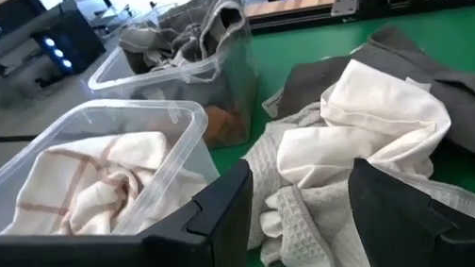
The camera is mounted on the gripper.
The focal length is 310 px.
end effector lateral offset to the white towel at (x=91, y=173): left by 0.19 m
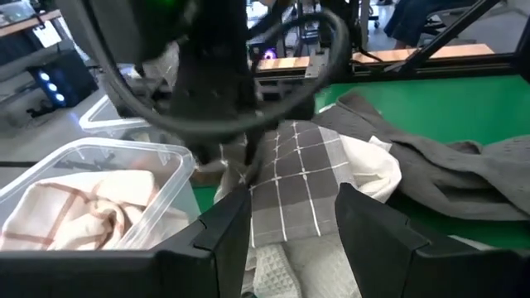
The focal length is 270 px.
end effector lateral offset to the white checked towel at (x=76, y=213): left by 0.22 m
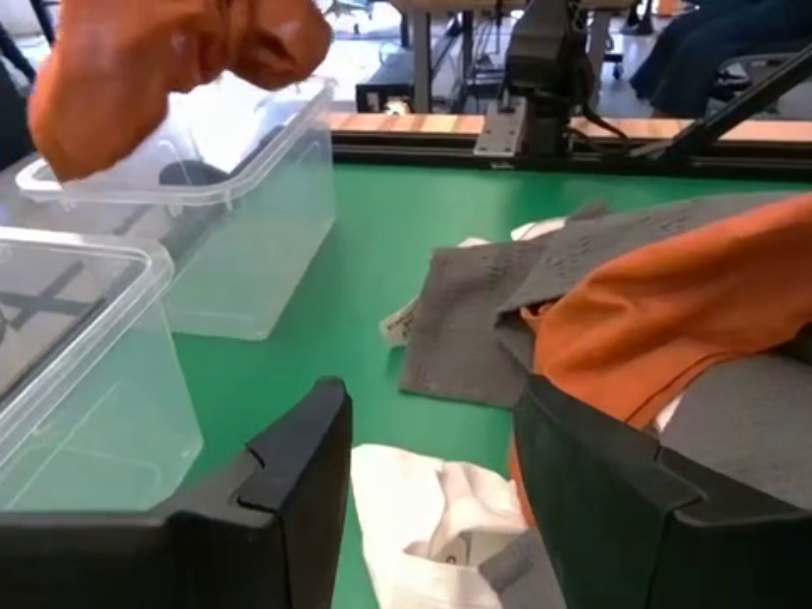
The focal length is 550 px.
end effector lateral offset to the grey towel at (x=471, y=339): right by 0.06 m
